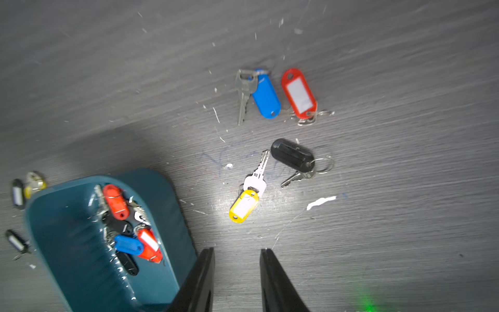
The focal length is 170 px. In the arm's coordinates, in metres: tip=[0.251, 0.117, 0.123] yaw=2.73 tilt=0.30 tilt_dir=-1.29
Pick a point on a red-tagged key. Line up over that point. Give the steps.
Red-tagged key: at (297, 90)
Where the gripper would land: (262, 179)
Error right in the image ≈ 0.033 m
Error up in the image ≈ 0.092 m
Image right, in the arm's axes = (cos(yaw), sin(yaw)) = (cos(2.73), sin(2.73)) = (-0.916, 0.400)
Image up, in the arm's axes = (-sin(yaw), cos(yaw)) = (-0.400, -0.916)
Move = error right · image right + error up · image up = 0.033 · (-0.916, 0.400) + 0.092 · (-0.400, -0.916) = (-0.067, -0.071) m
Goal = tip + move = (0.251, 0.117) + (-0.067, -0.071) = (0.184, 0.046) m
Length of the move = √((-0.067)² + (-0.071)²) = 0.098 m
Lined up before moving (within 0.02 m)? 0.098 ≥ 0.02, so no
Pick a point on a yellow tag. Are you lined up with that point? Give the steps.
Yellow tag: at (247, 202)
Where the gripper would land: (262, 179)
Error right in the image ≈ -0.018 m
Error up in the image ≈ -0.027 m
Image right, in the arm's axes = (cos(yaw), sin(yaw)) = (cos(2.73), sin(2.73)) = (-0.916, 0.400)
Image up, in the arm's axes = (-sin(yaw), cos(yaw)) = (-0.400, -0.916)
Move = error right · image right + error up · image up = -0.018 · (-0.916, 0.400) + (-0.027) · (-0.400, -0.916) = (0.027, 0.018) m
Goal = tip + move = (0.251, 0.117) + (0.027, 0.018) = (0.278, 0.135) m
Length of the move = √(0.027² + 0.018²) = 0.032 m
Lined up (within 0.02 m)? 0.032 ≥ 0.02, so no
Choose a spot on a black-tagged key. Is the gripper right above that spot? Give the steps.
Black-tagged key: at (286, 151)
Where the gripper would land: (262, 179)
Error right in the image ≈ 0.027 m
Error up in the image ≈ 0.034 m
Image right, in the arm's axes = (cos(yaw), sin(yaw)) = (cos(2.73), sin(2.73)) = (-0.916, 0.400)
Image up, in the arm's axes = (-sin(yaw), cos(yaw)) = (-0.400, -0.916)
Move = error right · image right + error up · image up = 0.027 · (-0.916, 0.400) + 0.034 · (-0.400, -0.916) = (-0.038, -0.020) m
Goal = tip + move = (0.251, 0.117) + (-0.038, -0.020) = (0.213, 0.097) m
Length of the move = √((-0.038)² + (-0.020)²) = 0.043 m
Lined up (within 0.02 m)? 0.043 ≥ 0.02, so no
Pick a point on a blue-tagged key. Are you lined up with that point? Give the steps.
Blue-tagged key: at (266, 98)
Where the gripper would land: (262, 179)
Error right in the image ≈ 0.002 m
Error up in the image ≈ 0.085 m
Image right, in the arm's axes = (cos(yaw), sin(yaw)) = (cos(2.73), sin(2.73)) = (-0.916, 0.400)
Image up, in the arm's axes = (-sin(yaw), cos(yaw)) = (-0.400, -0.916)
Move = error right · image right + error up · image up = 0.002 · (-0.916, 0.400) + 0.085 · (-0.400, -0.916) = (-0.036, -0.077) m
Goal = tip + move = (0.251, 0.117) + (-0.036, -0.077) = (0.215, 0.040) m
Length of the move = √((-0.036)² + (-0.077)²) = 0.085 m
Lined up (within 0.02 m)? 0.085 ≥ 0.02, so no
